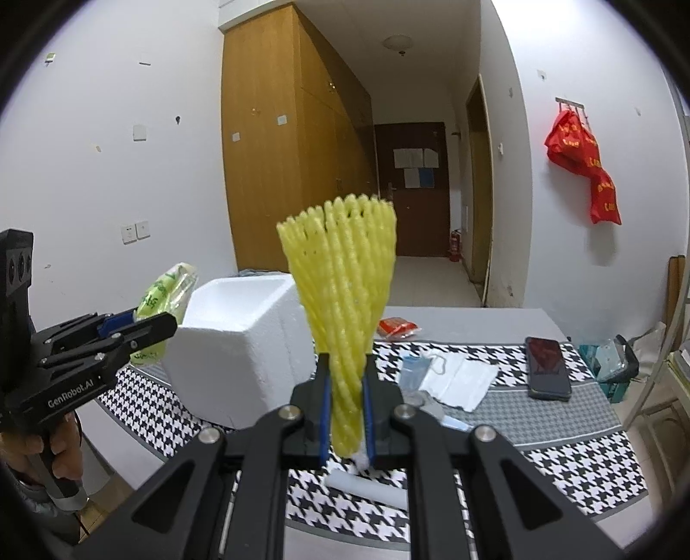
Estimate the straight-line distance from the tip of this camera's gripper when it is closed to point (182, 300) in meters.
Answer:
0.146

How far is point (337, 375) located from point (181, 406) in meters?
0.384

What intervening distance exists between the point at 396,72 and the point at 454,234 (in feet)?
7.839

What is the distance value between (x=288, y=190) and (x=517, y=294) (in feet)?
4.887

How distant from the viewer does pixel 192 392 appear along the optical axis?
0.948ft

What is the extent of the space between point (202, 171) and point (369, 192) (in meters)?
2.243

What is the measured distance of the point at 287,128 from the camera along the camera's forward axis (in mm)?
1321

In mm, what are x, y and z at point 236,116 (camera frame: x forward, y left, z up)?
(1359, 724, 1172)

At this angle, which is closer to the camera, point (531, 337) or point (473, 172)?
point (531, 337)

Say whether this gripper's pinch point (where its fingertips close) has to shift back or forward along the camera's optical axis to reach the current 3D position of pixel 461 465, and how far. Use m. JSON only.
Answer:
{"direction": "back", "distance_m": 0.069}

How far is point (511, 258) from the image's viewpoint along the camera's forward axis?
141.5 cm

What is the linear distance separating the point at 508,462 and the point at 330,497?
241 millimetres

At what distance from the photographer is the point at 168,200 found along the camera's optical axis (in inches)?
44.84

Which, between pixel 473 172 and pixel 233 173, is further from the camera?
pixel 473 172

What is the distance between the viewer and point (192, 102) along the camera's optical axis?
110.8 cm

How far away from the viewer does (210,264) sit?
152.3 cm

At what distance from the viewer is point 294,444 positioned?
0.217 ft

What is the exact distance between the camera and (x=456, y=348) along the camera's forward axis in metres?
0.443

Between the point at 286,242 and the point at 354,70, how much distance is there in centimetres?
340.0

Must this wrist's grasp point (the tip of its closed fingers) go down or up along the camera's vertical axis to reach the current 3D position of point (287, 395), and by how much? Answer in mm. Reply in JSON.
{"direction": "down", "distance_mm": 95}

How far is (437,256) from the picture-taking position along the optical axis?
382.1 cm

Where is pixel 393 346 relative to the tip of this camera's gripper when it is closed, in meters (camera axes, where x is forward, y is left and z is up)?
(0.342, -0.086, -0.062)

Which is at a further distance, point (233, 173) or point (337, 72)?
point (337, 72)

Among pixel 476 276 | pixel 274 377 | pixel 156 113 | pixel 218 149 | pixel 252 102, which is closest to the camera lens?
pixel 274 377

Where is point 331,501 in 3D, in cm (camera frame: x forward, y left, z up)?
(20.8, 1.4, -21.3)

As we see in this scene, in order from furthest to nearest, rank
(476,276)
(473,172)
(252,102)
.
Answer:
(476,276) → (473,172) → (252,102)

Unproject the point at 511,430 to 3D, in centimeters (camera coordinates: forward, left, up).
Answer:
(25.3, -21.0, -17.5)
